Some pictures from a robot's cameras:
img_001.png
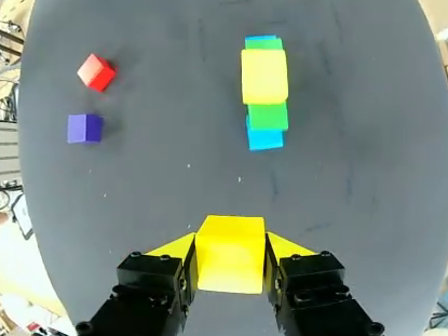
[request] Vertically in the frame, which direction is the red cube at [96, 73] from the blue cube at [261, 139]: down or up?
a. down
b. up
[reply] b.
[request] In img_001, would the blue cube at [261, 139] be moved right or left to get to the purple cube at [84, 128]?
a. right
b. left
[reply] b.
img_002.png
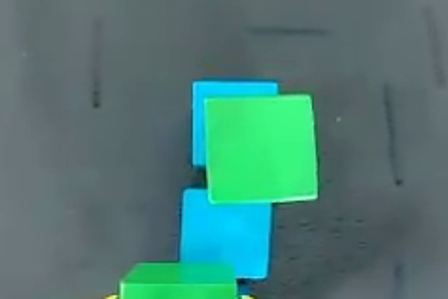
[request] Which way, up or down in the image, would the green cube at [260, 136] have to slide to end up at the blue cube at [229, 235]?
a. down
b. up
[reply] a.
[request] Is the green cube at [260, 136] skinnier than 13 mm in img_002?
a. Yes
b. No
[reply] b.
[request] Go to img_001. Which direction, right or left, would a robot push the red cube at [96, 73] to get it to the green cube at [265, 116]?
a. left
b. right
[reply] b.
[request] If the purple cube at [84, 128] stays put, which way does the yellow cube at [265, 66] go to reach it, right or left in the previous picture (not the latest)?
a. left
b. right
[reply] a.
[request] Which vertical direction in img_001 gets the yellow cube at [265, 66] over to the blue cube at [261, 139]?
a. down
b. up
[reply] a.
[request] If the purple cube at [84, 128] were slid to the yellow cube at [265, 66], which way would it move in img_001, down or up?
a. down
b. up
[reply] b.
